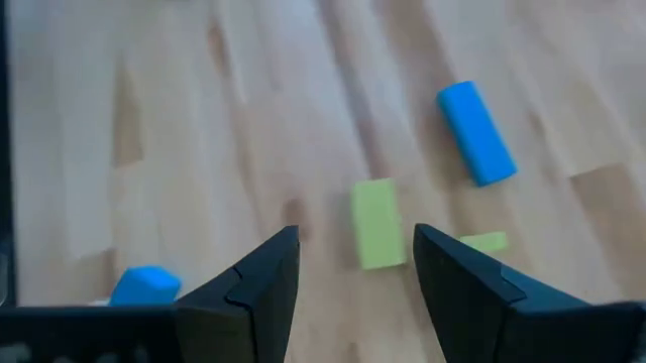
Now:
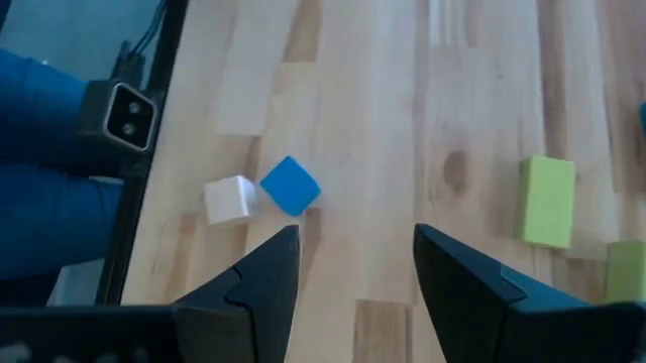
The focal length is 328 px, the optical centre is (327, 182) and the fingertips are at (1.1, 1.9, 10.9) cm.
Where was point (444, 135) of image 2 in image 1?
[276, 189]
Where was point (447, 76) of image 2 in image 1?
[263, 127]
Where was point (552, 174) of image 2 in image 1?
[373, 195]
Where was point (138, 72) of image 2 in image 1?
out of view
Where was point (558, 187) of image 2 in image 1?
[381, 205]
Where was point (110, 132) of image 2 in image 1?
out of view
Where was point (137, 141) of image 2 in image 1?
out of view
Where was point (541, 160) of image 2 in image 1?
[363, 185]
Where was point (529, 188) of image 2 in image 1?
[355, 217]
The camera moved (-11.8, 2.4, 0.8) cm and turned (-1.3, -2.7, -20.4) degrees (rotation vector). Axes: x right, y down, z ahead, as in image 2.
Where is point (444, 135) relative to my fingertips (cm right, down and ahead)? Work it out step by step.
In image 1: (276, 189)
Lens distortion: small
Corrected for the turn = (276, 189) rotated by (1.3, 2.7, 20.4) degrees = (293, 166)
Parallax in x = 293 − 444 = -151 px
Pixels from centre = 293 − 327 = -34 px
Depth = (focal length × move right − pixels from centre × move ahead) / parallax = (328 × (-11.8) − (-34) × 0.8) / (-151) = (-3870.4 − (-27.2)) / (-151) = -3843.2 / (-151) = 25.5 cm
Right of the camera ≈ 9.2 cm
Down from the camera ≈ -3.7 cm
Offset = (right, down, depth) − fingertips = (9.2, -3.7, 25.5) − (1.1, 1.9, 10.9) = (8.1, -5.6, 14.6) cm
Between the fingers? no
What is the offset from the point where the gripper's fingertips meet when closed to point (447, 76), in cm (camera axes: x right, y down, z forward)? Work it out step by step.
In image 1: (263, 127)
Lens distortion: small
Corrected for the turn = (263, 127) rotated by (1.3, 2.7, 20.4) degrees = (303, 104)
Parallax in x = 303 − 447 = -144 px
Pixels from centre = 303 − 327 = -24 px
Depth = (focal length × move right − pixels from centre × move ahead) / parallax = (328 × (-11.8) − (-24) × 0.8) / (-144) = (-3870.4 − (-19.2)) / (-144) = -3851.2 / (-144) = 26.7 cm
Right of the camera ≈ 9.9 cm
Down from the camera ≈ -8.8 cm
Offset = (right, down, depth) − fingertips = (9.9, -8.8, 26.7) − (1.1, 1.9, 10.9) = (8.8, -10.7, 15.8) cm
Between the fingers? no
